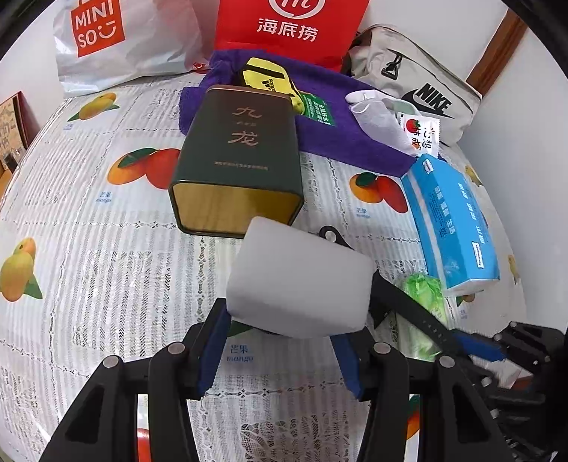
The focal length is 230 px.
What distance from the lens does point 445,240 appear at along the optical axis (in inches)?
7.45

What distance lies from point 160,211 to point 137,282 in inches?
2.37

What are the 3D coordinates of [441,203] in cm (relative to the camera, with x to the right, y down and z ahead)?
(16.4, -3.1, 19.9)

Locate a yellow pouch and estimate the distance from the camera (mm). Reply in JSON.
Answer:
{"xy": [270, 80], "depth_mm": 252}

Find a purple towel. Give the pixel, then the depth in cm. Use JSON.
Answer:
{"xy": [341, 131], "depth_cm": 22.1}

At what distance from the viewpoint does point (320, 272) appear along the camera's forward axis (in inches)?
2.99

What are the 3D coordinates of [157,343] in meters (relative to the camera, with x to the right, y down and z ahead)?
(-0.081, 0.071, 0.119)

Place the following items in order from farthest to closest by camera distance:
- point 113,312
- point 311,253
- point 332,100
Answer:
point 332,100 > point 113,312 > point 311,253

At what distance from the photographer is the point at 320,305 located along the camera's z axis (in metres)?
0.071

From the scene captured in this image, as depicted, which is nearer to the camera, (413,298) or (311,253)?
(311,253)

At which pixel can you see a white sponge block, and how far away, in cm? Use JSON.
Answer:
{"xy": [300, 281], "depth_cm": 7.2}

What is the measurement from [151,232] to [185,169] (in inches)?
2.75

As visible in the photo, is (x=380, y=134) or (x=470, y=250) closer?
(x=470, y=250)

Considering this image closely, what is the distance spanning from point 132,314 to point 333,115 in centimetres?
33.0

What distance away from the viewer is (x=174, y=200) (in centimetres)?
12.8

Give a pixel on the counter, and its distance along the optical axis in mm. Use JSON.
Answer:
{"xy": [94, 247], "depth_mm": 135}

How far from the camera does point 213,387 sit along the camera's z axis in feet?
0.378

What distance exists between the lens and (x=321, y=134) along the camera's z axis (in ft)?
0.734

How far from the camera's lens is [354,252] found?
84 millimetres

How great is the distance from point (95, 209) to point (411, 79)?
1.716 feet

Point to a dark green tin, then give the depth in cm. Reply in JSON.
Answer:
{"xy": [240, 161], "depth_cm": 12.8}

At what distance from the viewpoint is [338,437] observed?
113mm
